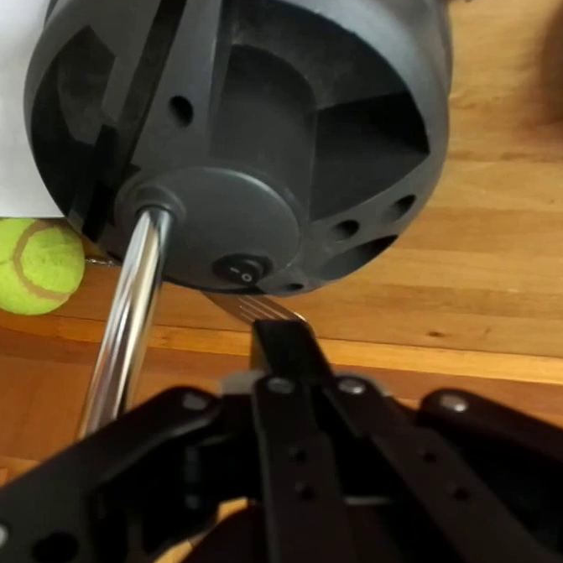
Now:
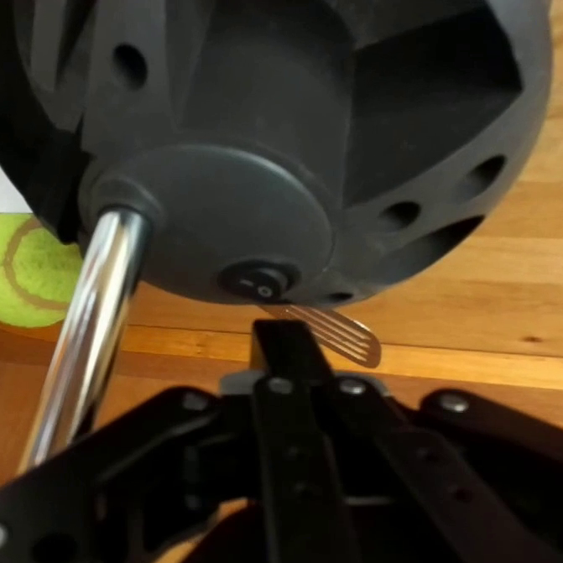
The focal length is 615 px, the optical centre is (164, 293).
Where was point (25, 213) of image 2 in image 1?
[28, 218]
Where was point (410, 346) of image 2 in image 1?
[340, 340]
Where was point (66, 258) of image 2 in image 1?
[64, 255]
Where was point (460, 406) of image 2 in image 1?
on the gripper
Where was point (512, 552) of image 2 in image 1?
on the gripper
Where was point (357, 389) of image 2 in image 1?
on the gripper
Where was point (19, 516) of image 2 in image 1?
on the gripper
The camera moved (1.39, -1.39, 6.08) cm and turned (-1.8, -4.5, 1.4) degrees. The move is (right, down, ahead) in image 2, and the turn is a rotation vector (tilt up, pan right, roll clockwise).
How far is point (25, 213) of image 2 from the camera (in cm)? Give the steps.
In image 1: (28, 218)
Lens distortion: small
With the camera's turn undone = (28, 218) rotated by (1.8, 4.5, -1.4) degrees = (75, 202)
Disparity in x = 75 - 25 = 50 px
Pixels from centre = 75 - 164 = -89 px
Depth = (focal length × move right - pixels from centre × move ahead) / disparity = (615 × 1.39 - (-89) × 6.08) / 50 = (854.85 - (-541.12)) / 50 = 1395.97 / 50 = 27.9 cm
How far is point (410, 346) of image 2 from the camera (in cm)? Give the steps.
In image 1: (340, 340)
Lens distortion: small
With the camera's turn undone = (340, 340) rotated by (1.8, 4.5, -1.4) degrees = (394, 317)
Disparity in y = 317 - 346 = -29 px
Pixels from centre = 317 - 293 = 24 px
Depth = (focal length × move down - pixels from centre × move ahead) / disparity = (615 × (-1.39) - 24 × 6.08) / (-29) = (-854.85 - 145.92) / (-29) = -1000.77 / (-29) = 34.5 cm
